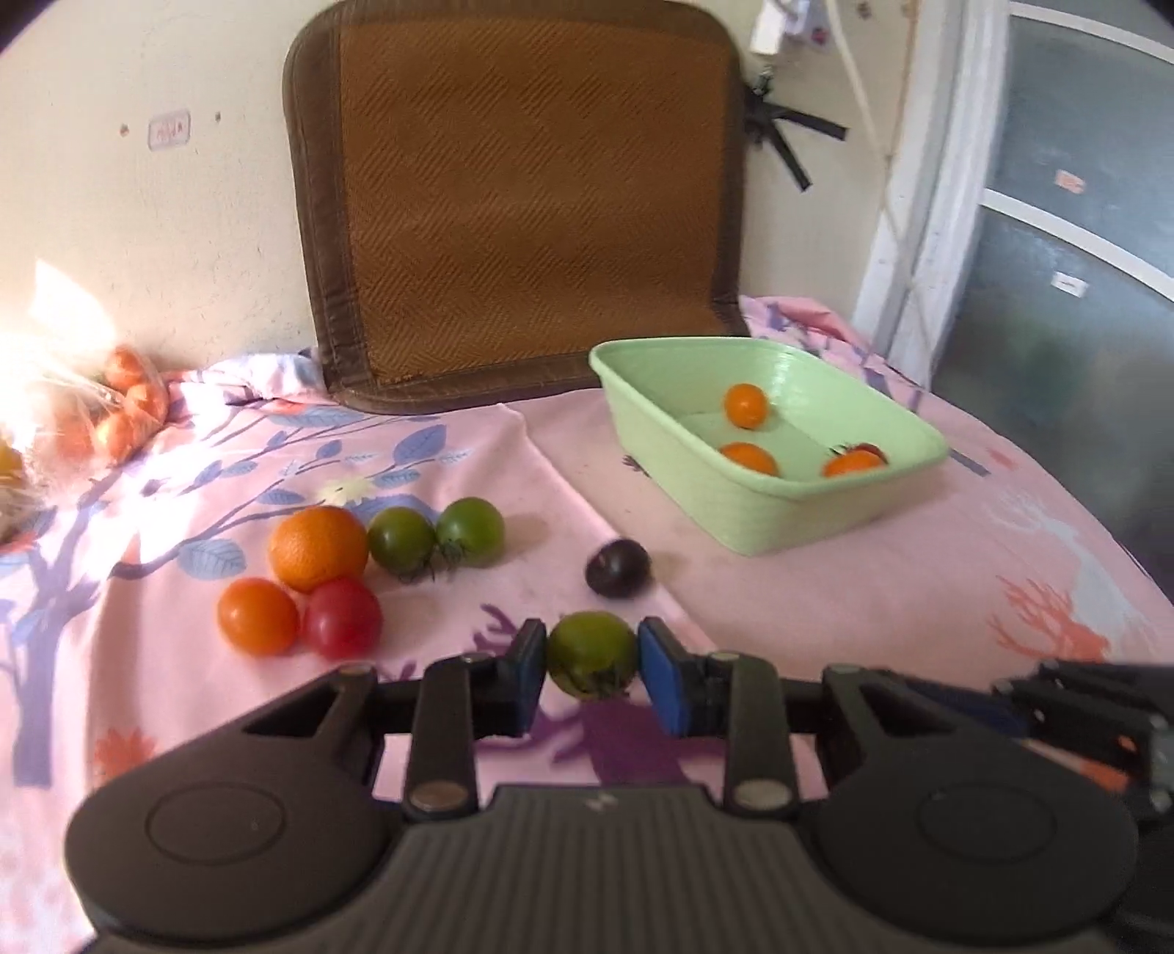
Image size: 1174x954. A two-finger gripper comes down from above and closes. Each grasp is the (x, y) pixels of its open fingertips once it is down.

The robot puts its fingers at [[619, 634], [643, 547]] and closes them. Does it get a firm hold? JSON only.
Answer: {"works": false, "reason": "blocked"}

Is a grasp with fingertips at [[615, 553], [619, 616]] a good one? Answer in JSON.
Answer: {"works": true}

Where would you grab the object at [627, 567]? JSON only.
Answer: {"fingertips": [[583, 539], [658, 628]]}

